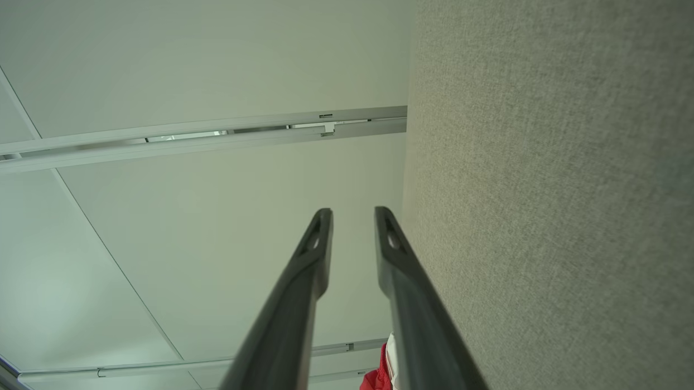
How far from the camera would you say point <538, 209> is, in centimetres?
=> 13.4 cm
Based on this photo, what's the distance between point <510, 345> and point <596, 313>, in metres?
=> 0.067 m
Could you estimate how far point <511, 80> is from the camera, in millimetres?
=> 141 mm
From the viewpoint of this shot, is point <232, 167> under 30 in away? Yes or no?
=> Yes
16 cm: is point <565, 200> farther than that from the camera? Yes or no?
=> No
